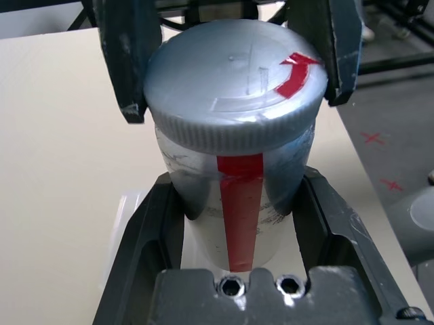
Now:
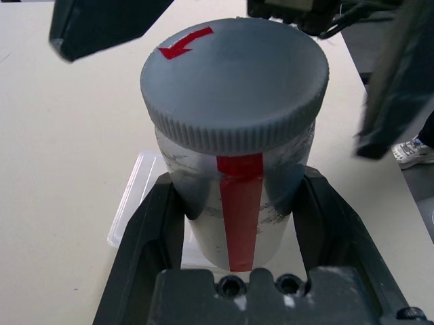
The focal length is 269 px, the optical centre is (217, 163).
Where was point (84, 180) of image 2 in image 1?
[69, 219]
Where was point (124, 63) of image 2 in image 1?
[99, 91]
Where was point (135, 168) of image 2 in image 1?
[119, 200]
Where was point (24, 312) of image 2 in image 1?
out of view
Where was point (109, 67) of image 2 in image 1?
[85, 97]
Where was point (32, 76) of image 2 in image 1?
[8, 115]
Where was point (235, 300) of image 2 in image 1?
on the gripper
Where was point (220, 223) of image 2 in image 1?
on the gripper
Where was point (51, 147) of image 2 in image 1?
[33, 187]
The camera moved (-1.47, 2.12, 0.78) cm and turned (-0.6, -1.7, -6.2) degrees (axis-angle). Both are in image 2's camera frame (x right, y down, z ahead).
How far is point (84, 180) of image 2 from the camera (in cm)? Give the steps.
Match in image 1: (69, 219)
Lens distortion: small
Corrected for the turn = (69, 219) rotated by (0.6, 1.7, 6.2) degrees = (75, 200)
Parallax in y = 200 − 180 = 20 px
Pixels from centre = 200 − 163 = 37 px
Depth = (focal length × move down − pixels from centre × move ahead) ÷ parallax = (269 × 2.12 − 37 × 0.78) ÷ 20 = (570.28 − 28.86) ÷ 20 = 541.42 ÷ 20 = 27.1 cm
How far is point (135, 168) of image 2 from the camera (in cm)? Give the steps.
Match in image 1: (119, 200)
Lens distortion: small
Corrected for the turn = (119, 200) rotated by (0.6, 1.7, 6.2) degrees = (125, 187)
Parallax in y = 187 − 168 = 19 px
Pixels from centre = 187 − 163 = 24 px
Depth = (focal length × move down − pixels from centre × move ahead) ÷ parallax = (269 × 2.12 − 24 × 0.78) ÷ 19 = (570.28 − 18.72) ÷ 19 = 551.56 ÷ 19 = 29.0 cm
